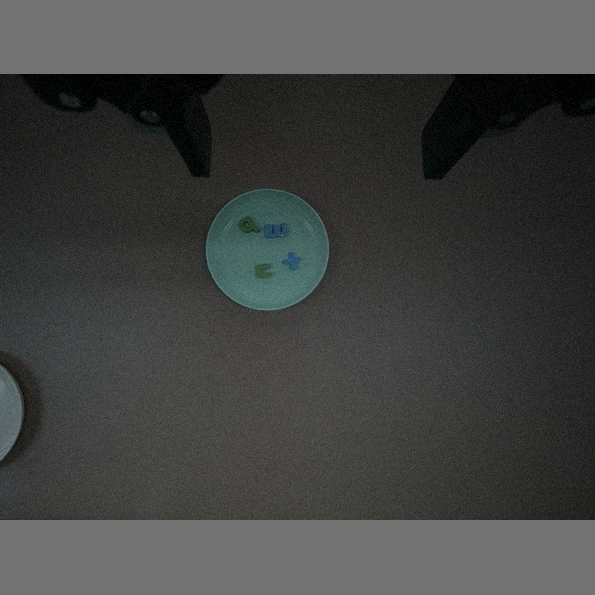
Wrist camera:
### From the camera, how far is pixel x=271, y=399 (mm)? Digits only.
595

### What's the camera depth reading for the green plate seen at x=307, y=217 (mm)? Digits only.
602

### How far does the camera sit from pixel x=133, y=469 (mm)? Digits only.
586

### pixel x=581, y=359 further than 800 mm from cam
No

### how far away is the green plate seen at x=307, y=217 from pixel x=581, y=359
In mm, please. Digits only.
522

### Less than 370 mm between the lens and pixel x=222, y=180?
No

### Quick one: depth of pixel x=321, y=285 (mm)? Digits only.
608

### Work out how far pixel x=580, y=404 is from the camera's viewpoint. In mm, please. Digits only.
600

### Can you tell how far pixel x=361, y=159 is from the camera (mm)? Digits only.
622

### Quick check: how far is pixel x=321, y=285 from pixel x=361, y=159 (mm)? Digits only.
229

